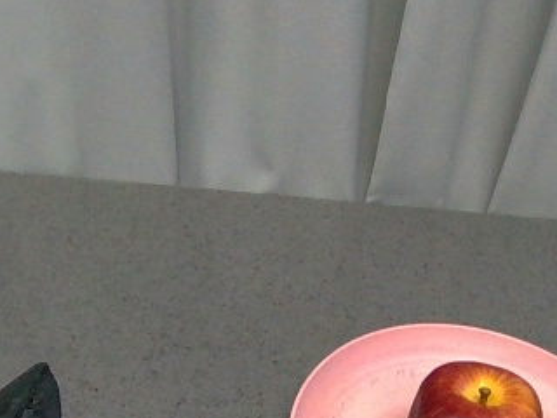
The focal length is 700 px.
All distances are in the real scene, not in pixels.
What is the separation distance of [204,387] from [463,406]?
0.625ft

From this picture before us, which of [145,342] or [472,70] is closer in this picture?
[145,342]

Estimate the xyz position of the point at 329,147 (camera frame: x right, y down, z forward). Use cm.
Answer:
(5.2, -6.2, 71.7)

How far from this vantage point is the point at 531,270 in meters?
0.639

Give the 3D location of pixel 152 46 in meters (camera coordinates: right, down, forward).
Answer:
(-0.121, -0.156, 0.680)

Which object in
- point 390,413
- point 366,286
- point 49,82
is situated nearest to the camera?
point 390,413

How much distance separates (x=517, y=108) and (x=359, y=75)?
15.7 cm

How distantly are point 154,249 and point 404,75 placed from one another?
284 millimetres

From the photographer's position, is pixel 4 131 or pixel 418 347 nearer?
pixel 418 347

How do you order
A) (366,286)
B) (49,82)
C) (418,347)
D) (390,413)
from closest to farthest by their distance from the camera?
1. (390,413)
2. (418,347)
3. (366,286)
4. (49,82)

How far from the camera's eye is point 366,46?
2.185 feet

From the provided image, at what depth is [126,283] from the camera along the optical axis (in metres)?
0.593

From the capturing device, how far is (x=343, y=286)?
1.969ft

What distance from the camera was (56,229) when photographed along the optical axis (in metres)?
0.665

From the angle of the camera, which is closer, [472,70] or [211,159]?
[472,70]

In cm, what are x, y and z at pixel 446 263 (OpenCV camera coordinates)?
(15.5, 5.1, 64.0)

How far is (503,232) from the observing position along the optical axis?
2.287ft

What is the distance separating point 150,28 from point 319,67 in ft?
0.539

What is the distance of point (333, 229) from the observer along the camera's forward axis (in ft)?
2.242

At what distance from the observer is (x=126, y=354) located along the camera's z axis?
512mm

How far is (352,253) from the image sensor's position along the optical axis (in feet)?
2.120

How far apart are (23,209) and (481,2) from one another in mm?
476

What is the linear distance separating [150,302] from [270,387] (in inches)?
5.46
